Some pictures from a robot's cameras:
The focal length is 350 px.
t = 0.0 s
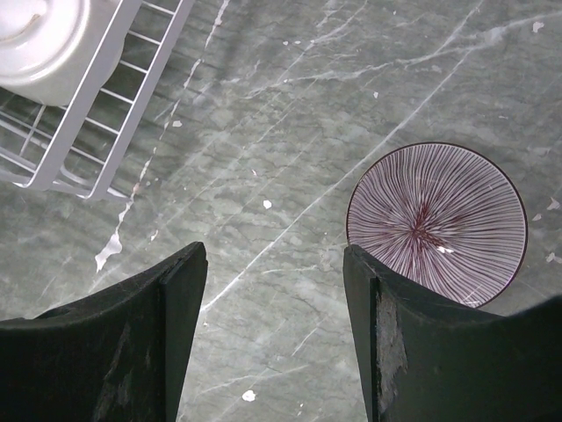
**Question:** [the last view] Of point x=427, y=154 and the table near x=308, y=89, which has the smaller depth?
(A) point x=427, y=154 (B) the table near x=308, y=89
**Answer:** (A) point x=427, y=154

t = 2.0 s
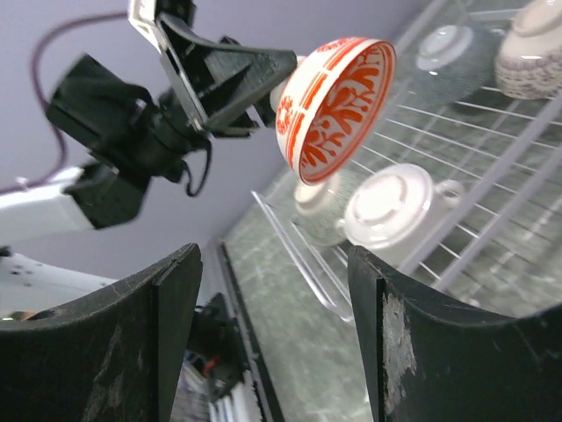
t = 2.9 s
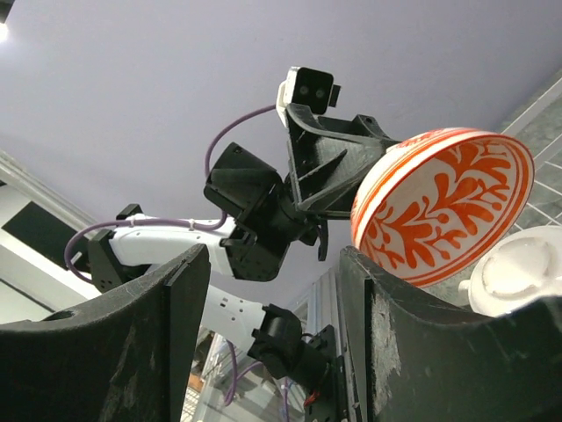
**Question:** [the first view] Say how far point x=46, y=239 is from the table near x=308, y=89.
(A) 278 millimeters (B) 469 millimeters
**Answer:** (A) 278 millimeters

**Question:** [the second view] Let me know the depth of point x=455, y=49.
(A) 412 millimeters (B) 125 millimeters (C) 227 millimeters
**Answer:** (A) 412 millimeters

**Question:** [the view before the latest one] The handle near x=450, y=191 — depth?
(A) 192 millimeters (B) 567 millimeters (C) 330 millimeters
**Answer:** (C) 330 millimeters

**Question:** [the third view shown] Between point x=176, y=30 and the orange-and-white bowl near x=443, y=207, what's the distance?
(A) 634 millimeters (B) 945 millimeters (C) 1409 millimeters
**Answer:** (A) 634 millimeters

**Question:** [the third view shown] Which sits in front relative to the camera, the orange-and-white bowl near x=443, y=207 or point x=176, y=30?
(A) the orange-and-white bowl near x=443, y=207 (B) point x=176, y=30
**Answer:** (A) the orange-and-white bowl near x=443, y=207

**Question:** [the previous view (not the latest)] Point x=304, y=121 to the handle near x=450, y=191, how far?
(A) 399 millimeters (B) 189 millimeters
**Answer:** (B) 189 millimeters

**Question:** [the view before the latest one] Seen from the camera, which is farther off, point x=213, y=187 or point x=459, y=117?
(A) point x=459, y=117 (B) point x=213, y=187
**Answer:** (B) point x=213, y=187

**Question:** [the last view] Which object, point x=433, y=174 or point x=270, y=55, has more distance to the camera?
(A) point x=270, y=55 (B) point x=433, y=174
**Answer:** (A) point x=270, y=55

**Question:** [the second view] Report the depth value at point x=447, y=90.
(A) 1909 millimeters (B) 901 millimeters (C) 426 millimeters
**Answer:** (C) 426 millimeters

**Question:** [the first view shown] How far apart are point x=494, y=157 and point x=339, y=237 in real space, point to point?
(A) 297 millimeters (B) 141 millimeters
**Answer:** (B) 141 millimeters

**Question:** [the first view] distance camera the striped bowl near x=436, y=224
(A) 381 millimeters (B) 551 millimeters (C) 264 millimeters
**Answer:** (C) 264 millimeters

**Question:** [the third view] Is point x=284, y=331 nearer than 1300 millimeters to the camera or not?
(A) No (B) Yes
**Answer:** (B) Yes

